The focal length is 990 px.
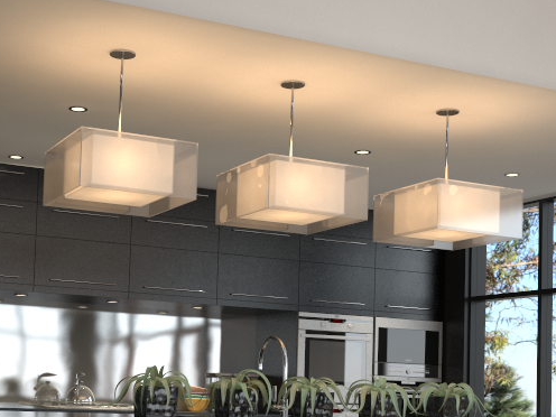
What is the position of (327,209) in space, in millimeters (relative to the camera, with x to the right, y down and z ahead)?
(230, 6, 4717)

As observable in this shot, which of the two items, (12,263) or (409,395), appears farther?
(409,395)

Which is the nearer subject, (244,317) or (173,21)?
(173,21)

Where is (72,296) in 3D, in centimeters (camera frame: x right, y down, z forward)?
(-149, 63, 707)

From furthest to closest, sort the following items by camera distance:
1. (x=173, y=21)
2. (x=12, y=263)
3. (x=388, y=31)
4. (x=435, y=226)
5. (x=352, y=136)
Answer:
(x=12, y=263), (x=352, y=136), (x=435, y=226), (x=388, y=31), (x=173, y=21)

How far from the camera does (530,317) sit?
7.80 meters

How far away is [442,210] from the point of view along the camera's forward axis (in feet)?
16.6

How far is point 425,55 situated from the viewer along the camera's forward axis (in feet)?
15.6

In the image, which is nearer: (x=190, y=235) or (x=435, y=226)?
(x=435, y=226)

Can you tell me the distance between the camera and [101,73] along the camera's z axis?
4896mm

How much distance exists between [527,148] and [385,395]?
231cm

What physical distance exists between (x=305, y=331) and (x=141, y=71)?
11.5 ft

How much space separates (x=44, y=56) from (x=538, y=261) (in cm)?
448

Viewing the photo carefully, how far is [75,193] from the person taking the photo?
444cm

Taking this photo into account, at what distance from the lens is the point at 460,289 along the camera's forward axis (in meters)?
8.39

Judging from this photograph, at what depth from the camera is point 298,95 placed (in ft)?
17.2

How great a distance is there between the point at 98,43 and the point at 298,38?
0.89 metres

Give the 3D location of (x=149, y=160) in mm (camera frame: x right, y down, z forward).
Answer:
(-555, -206, 4299)

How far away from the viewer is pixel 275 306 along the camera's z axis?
772 cm

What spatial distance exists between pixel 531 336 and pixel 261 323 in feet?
7.02

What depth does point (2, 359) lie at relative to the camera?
7272 millimetres

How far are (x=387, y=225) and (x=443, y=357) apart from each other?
134 inches

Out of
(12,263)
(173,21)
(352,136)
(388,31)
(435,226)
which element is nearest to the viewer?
(173,21)
